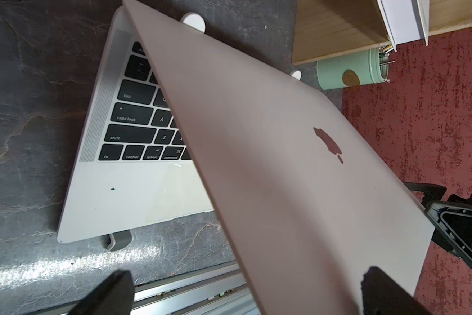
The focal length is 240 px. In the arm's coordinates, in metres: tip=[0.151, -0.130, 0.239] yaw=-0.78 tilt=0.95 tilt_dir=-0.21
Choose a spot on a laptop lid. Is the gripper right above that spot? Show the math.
Laptop lid: at (319, 213)
Going straight down, the gripper lands at: (246, 279)
Offset right in the image ≈ 0.054 m
Offset up in the image ≈ 0.014 m
Image right, in the arm's axes = (cos(yaw), sin(yaw)) = (cos(-0.78), sin(-0.78)) = (0.711, -0.703)
Image up, in the arm's axes = (-sin(yaw), cos(yaw)) = (0.703, 0.711)
Move = offset right * image right + offset up * image up = 0.054 * (0.711, -0.703) + 0.014 * (0.703, 0.711) = (0.048, -0.028) m
Target = tip + move = (0.151, -0.130) + (0.048, -0.028) = (0.199, -0.158) m
Distance to move = sqrt(0.048^2 + (-0.028)^2) = 0.056 m
Lined up (within 0.02 m)? 0.056 >= 0.02, so no
